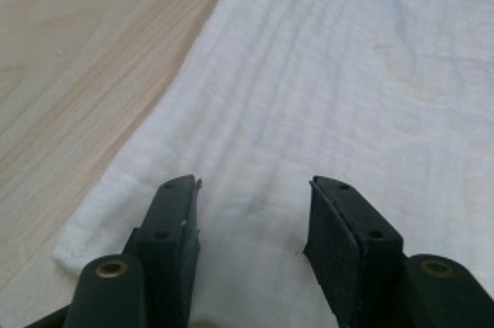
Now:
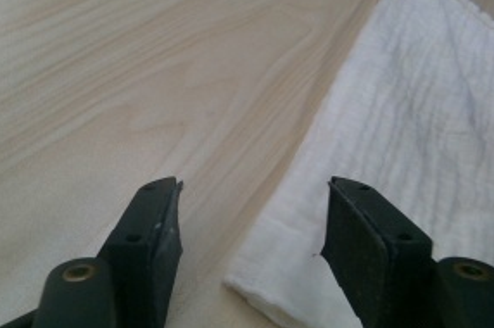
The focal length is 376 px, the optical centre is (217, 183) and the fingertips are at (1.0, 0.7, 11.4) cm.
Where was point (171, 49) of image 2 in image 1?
out of view
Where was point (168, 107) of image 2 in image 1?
[3, 49]
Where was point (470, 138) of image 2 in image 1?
[399, 51]
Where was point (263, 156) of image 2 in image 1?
[129, 96]
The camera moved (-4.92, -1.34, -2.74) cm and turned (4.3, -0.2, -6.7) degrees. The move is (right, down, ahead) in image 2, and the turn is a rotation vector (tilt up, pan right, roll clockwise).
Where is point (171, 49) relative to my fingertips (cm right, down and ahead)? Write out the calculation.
In image 1: out of view, so can't triangulate
Depth by eye ≈ 18.2 cm
Right of the camera = (x - centre x) · depth / focal length = (171 - 217) · 18.2 / 376 = -2.2 cm
Down from the camera = (y - centre y) · depth / focal length = (49 - 183) · 18.2 / 376 = -6.5 cm
From the fingertips = (right, down, depth) - fingertips = (-2.2, -6.5, 18.2) - (1.0, 0.7, 11.4) = (-3.2, -7.2, 6.8) cm
Between the fingers? no
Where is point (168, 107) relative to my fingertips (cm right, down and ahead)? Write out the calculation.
In image 1: (3, 49)
Lens distortion: small
Corrected for the turn = (3, 49) rotated by (-4.3, 0.2, 6.7) degrees = (25, 57)
Shift in x = 25 - 168 = -143 px
Pixels from centre = 25 - 217 = -192 px
Depth = (focal length · move right - pixels from centre · move ahead) / shift = (376 · (-4.92) - (-192) · (-2.74)) / (-143) = (-1849.92 - 526.08) / (-143) = -2376 / (-143) = 16.6 cm
Right of the camera = (x - centre x) · depth / focal length = (168 - 217) · 16.6 / 376 = -2.2 cm
Down from the camera = (y - centre y) · depth / focal length = (107 - 183) · 16.6 / 376 = -3.4 cm
From the fingertips = (right, down, depth) - fingertips = (-2.2, -3.4, 16.6) - (1.0, 0.7, 11.4) = (-3.2, -4.1, 5.2) cm
Between the fingers? no
